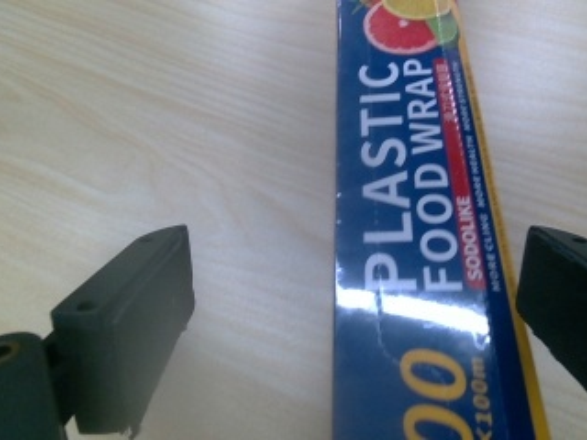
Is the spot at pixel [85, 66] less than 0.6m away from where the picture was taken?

Yes

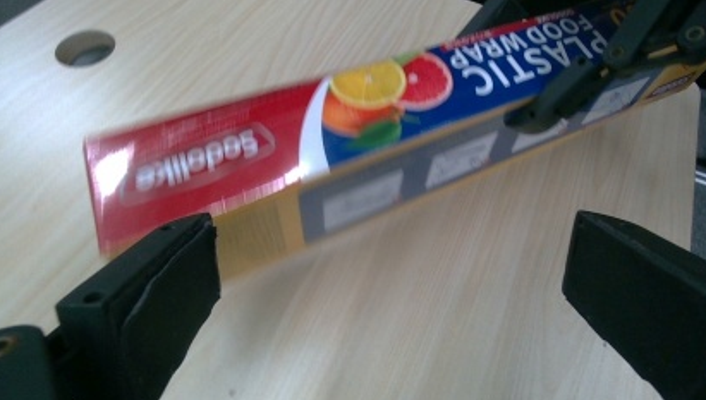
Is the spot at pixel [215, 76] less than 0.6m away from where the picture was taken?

Yes

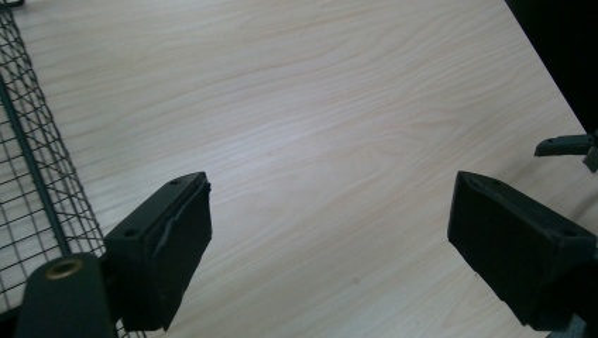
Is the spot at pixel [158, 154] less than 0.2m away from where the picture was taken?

No

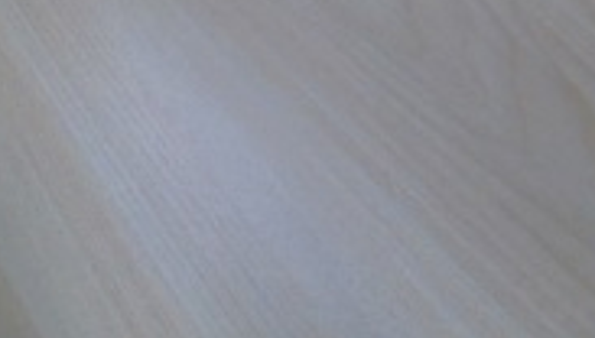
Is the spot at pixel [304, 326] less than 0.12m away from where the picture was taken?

No

